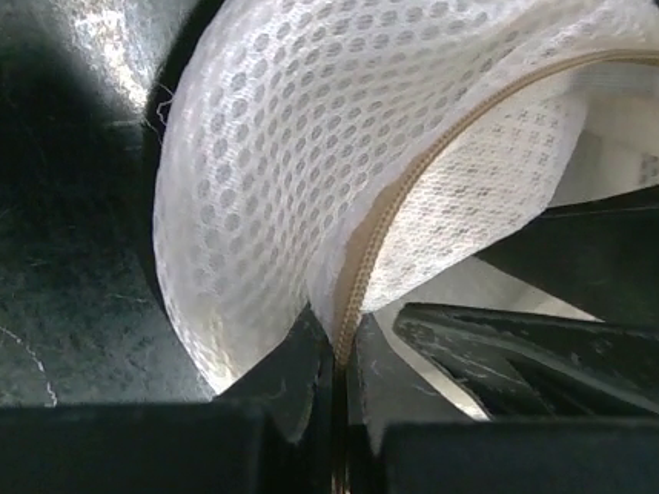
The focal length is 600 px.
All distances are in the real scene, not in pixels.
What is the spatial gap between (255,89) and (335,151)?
0.074 feet

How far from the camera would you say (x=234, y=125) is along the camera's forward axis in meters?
0.123

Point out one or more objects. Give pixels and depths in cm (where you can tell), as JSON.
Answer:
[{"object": "cream-white mesh laundry bag", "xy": [320, 92]}, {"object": "tan zip", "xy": [444, 138], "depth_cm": 12.4}]

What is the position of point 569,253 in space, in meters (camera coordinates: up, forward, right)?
(-0.002, 0.150, 0.061)

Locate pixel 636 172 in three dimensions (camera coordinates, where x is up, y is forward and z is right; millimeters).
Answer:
(22, 175, 92)

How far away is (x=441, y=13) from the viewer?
12.4 centimetres

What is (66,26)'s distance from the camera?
0.372ft

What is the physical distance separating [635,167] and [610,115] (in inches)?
0.81

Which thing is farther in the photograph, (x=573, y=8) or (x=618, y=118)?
(x=618, y=118)

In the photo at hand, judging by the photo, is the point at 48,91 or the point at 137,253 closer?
the point at 48,91

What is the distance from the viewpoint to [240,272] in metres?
0.133

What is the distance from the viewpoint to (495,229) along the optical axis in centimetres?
13.8

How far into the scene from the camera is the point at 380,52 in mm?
127

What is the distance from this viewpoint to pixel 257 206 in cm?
13.0

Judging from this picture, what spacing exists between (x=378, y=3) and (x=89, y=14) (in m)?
0.057

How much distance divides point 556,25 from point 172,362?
123 millimetres

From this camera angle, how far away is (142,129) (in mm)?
128

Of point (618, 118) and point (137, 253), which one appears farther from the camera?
point (618, 118)
